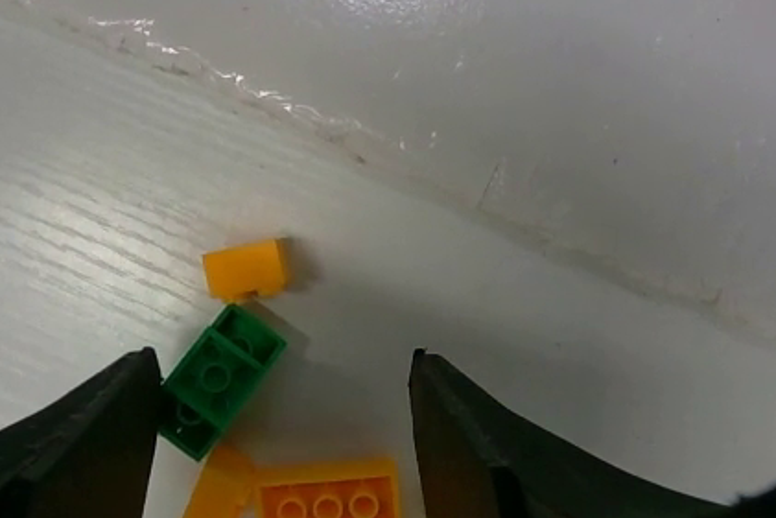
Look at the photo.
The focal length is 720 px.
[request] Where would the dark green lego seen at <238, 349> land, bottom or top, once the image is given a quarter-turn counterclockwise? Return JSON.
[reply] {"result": "bottom"}
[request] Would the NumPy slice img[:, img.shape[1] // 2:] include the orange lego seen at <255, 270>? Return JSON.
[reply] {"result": "no"}
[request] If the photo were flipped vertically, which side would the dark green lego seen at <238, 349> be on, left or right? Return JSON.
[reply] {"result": "left"}
